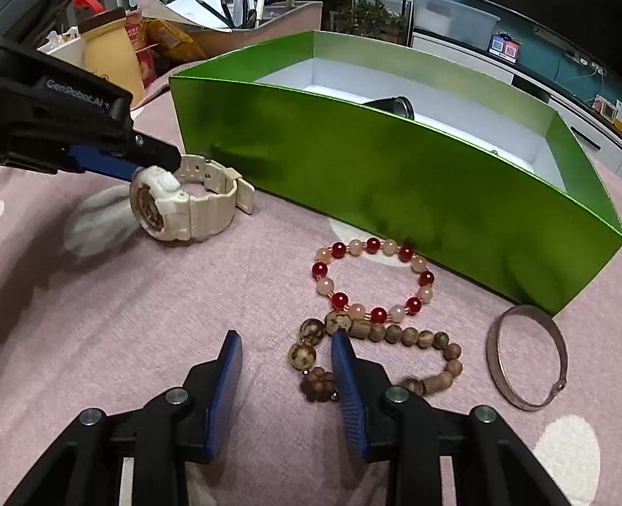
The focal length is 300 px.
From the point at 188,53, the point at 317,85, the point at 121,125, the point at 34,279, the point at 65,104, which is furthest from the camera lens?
the point at 188,53

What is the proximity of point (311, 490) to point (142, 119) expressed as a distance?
1.157 ft

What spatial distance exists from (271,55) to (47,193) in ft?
0.792

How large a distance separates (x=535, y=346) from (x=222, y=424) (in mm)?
161

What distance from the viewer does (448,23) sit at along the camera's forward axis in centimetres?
116.0

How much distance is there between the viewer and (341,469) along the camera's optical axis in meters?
0.095

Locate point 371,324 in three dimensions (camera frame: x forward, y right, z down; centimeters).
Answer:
(13.1, 2.7, 3.2)

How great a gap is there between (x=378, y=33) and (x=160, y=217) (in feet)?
6.454

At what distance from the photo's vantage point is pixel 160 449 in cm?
5.3

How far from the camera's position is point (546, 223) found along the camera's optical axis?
106mm

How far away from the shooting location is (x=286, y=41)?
0.242 metres

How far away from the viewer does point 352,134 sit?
0.132m

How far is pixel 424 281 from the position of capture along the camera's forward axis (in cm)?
15.0

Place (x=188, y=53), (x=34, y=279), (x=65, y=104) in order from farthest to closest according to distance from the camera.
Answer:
(x=188, y=53) → (x=34, y=279) → (x=65, y=104)

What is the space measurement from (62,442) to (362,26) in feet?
6.752

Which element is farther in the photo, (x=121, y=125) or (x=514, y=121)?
(x=514, y=121)

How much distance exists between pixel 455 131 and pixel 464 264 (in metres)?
0.193

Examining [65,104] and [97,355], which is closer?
[65,104]

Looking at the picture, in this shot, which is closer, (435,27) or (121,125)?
(121,125)

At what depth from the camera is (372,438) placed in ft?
0.213

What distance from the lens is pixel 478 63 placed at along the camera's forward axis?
120.6cm

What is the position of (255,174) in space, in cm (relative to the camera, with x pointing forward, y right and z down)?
(18.4, -3.4, -5.0)

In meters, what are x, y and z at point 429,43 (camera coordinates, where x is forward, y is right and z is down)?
(1.277, 0.676, -1.148)
